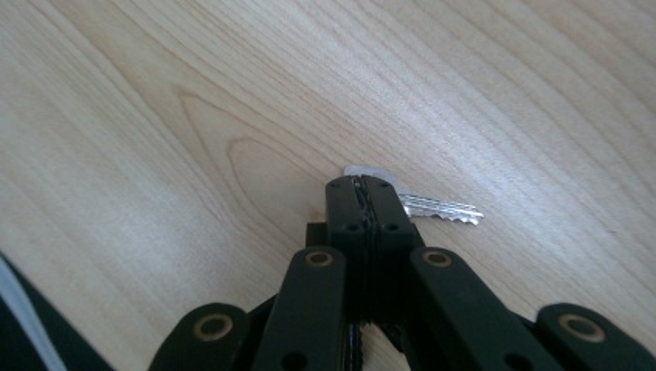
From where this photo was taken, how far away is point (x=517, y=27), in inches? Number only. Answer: 4.8
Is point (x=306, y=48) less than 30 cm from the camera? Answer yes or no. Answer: yes
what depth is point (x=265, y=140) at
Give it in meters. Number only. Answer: 0.130
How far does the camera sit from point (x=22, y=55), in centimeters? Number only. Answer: 13.9
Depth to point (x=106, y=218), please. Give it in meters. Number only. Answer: 0.136
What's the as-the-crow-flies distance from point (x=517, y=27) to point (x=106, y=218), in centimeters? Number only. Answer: 17.5
